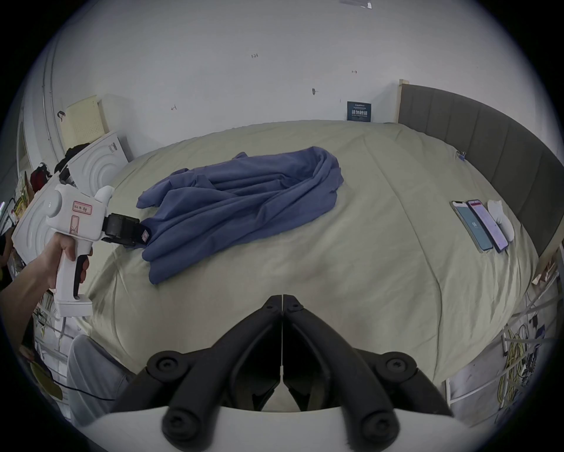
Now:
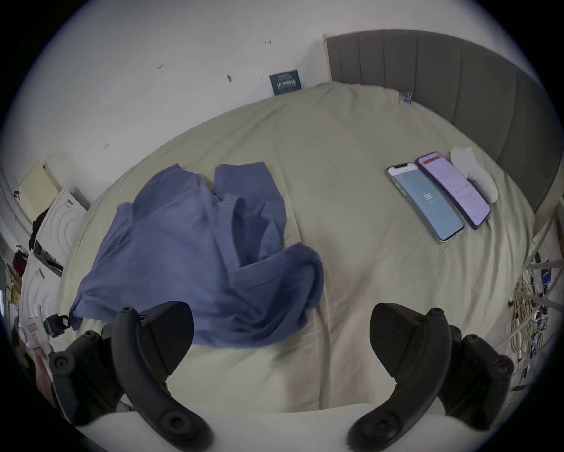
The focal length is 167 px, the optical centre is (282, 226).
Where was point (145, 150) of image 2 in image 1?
[213, 127]
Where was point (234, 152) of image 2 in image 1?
[334, 154]
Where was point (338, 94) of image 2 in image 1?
[406, 135]
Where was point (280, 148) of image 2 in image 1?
[377, 165]
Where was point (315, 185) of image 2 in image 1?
[410, 198]
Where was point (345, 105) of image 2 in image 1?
[415, 147]
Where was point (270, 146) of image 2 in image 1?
[367, 160]
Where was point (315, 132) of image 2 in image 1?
[399, 161]
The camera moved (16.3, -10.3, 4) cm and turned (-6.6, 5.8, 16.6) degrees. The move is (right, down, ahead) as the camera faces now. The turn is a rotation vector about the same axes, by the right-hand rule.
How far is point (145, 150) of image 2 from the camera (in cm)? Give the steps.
In image 1: (213, 127)
Lens distortion: too large to triangulate
Depth by eye ≈ 80.4 cm
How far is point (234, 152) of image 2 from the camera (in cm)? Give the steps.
In image 1: (334, 154)
Lens distortion: too large to triangulate
Depth by eye ≈ 40.1 cm
